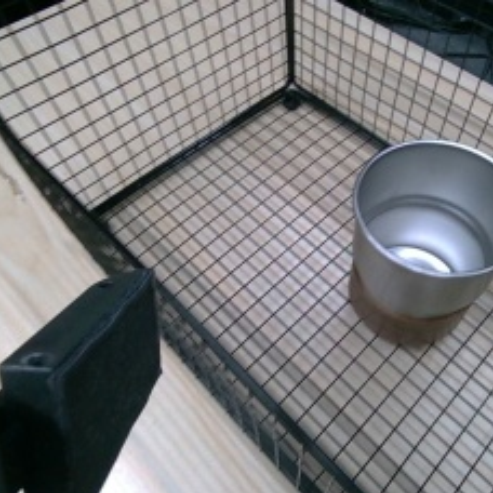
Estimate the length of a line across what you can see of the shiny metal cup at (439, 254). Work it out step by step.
Physical size ≈ 10.0 cm
Endpoints: (437, 336), (442, 142)
Size in pixels = √((442 − 437)² + (336 − 142)²) = 194 px
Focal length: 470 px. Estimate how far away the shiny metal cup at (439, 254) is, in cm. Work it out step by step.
Depth = focal length × physical size ÷ size in pixels = 470 × 10.0 ÷ 194 = 24.2 cm
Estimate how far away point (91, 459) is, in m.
0.070
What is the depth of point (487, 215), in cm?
24.0
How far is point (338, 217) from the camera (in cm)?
31.7
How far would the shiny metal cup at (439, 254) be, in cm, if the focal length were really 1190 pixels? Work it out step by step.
Depth = focal length × physical size ÷ size in pixels = 1190 × 10.0 ÷ 194 = 61.3 cm
